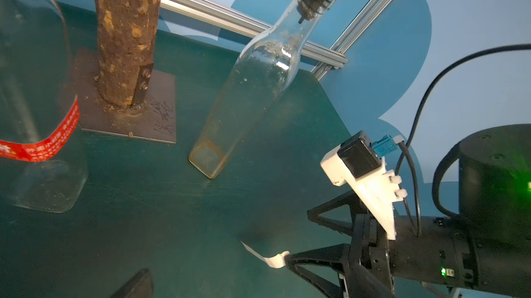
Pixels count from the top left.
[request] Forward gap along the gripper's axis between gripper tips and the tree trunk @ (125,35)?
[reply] around 177 mm
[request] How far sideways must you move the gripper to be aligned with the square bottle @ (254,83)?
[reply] right 5 mm
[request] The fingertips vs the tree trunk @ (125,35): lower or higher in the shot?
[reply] lower
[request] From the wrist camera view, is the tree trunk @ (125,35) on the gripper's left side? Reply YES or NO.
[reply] YES
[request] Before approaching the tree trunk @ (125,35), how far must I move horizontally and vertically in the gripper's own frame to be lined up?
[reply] left 127 mm and up 96 mm
